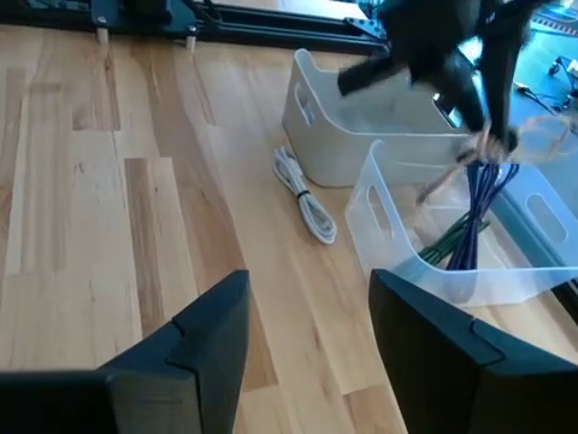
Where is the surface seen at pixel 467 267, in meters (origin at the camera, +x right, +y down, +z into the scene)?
(0.160, 0.045, 0.354)

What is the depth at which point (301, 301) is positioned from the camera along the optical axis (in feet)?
1.067

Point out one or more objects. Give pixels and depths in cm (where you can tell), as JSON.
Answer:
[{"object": "coiled white cable", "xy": [307, 199]}, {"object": "clear bin", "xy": [560, 254]}, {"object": "white bin", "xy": [355, 110], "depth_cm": 50.7}]

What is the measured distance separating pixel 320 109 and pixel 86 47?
300 millimetres

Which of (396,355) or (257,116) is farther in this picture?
(257,116)

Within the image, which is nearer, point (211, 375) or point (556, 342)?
point (211, 375)

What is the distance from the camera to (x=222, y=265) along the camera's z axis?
325 millimetres

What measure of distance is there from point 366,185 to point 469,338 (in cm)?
29.4

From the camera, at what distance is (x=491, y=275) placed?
297mm

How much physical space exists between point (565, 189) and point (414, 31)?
2.457 meters

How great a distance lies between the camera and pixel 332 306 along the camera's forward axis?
331mm

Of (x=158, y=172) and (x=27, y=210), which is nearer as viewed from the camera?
(x=27, y=210)

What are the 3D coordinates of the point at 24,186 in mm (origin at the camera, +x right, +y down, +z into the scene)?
(-221, -26, 317)

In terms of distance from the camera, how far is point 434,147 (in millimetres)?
404

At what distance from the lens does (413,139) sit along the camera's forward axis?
14.94 inches

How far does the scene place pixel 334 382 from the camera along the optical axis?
11.47 inches

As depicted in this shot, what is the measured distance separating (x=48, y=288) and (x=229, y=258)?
136mm

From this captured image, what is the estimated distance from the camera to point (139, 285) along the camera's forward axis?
11.56 inches
